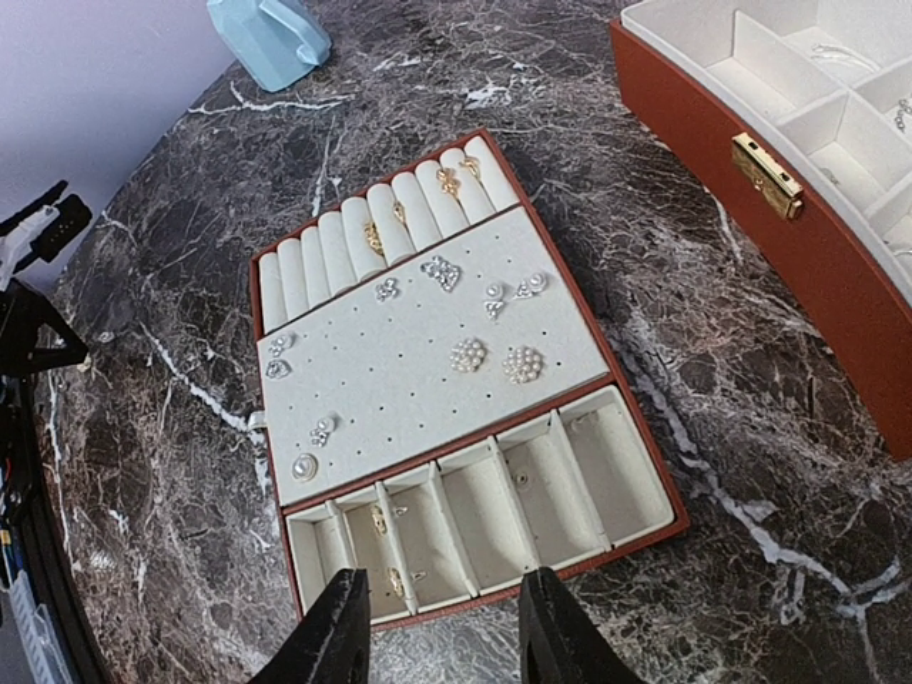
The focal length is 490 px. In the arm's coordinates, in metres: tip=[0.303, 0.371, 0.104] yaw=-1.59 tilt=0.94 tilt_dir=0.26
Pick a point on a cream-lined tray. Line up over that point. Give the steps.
Cream-lined tray: pixel (815, 71)
Going straight down, the gripper lands at: (518, 578)
Gap right in the picture: about 0.178 m
Gap up in the picture: about 0.198 m
Picture right, in the arm's axes = (cos(yaw), sin(yaw)) = (cos(-1.59), sin(-1.59)) = (-0.019, -1.000)
Picture up, in the arm's axes = (-sin(yaw), cos(yaw)) = (1.000, -0.019)
Move = gap right * picture right + gap up * picture up = 0.178 * (-0.019, -1.000) + 0.198 * (1.000, -0.019) = (0.195, -0.182) m
New position = tip + move = (0.303, 0.371) + (0.195, -0.182) = (0.498, 0.189) m
Distance to move = sqrt(0.195^2 + (-0.182)^2) = 0.267 m
Already lined up (within 0.02 m)? 0.267 >= 0.02, so no
